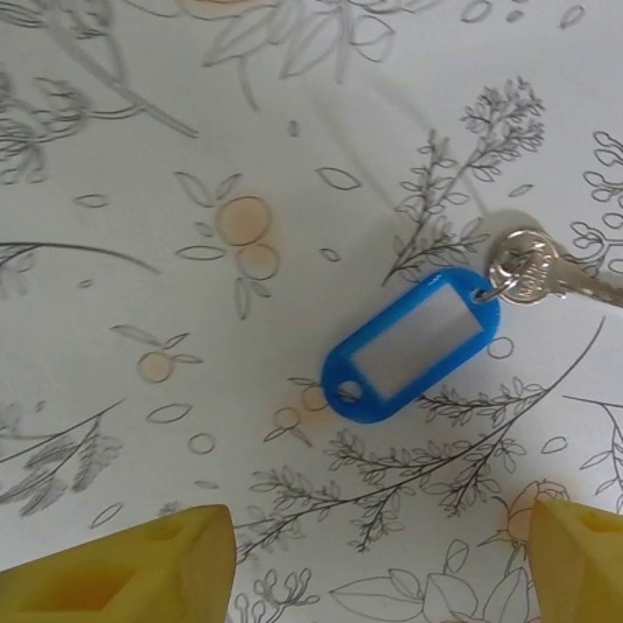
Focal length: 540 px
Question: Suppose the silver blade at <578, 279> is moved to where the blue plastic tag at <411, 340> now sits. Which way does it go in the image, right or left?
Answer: left

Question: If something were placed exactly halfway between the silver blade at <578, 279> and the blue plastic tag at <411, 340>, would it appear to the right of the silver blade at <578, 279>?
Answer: no

